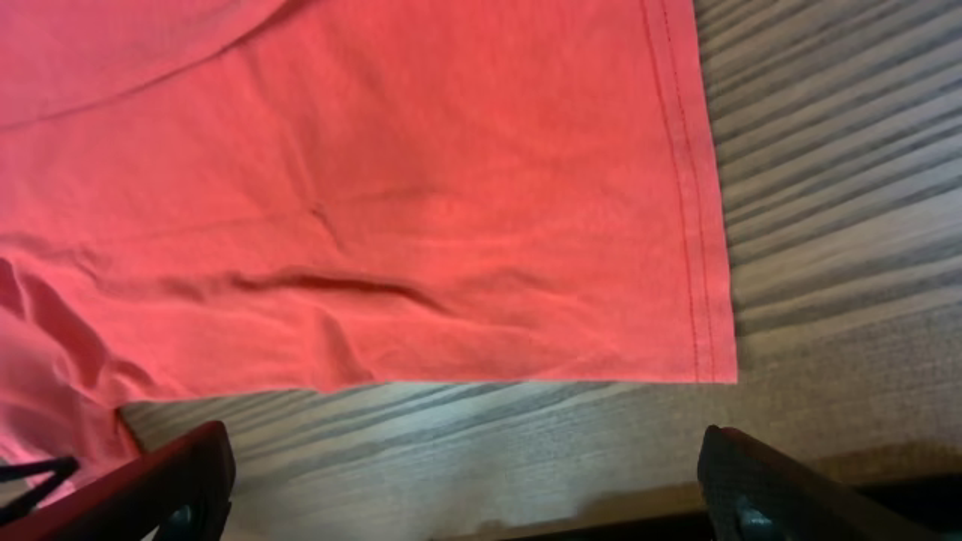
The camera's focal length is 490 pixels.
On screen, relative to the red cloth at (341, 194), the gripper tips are lower.
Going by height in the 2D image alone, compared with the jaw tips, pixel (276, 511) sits lower.
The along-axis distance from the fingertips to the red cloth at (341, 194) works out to 14.8 cm.
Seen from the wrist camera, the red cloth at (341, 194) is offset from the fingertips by 6.3 cm left.
